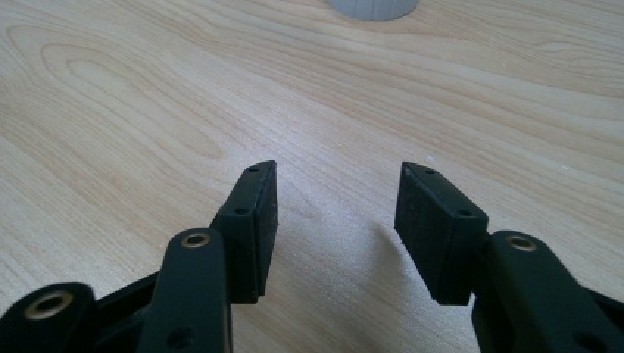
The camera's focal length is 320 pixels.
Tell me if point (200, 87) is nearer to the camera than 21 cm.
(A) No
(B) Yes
B
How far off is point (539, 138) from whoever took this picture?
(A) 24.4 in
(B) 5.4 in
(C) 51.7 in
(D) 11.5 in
B
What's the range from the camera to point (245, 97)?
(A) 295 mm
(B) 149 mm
B
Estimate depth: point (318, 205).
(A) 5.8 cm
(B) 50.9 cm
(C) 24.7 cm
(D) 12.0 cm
D
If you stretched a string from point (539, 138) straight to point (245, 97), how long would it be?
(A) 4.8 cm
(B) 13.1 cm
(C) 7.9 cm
B
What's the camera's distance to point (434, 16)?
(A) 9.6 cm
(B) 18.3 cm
B
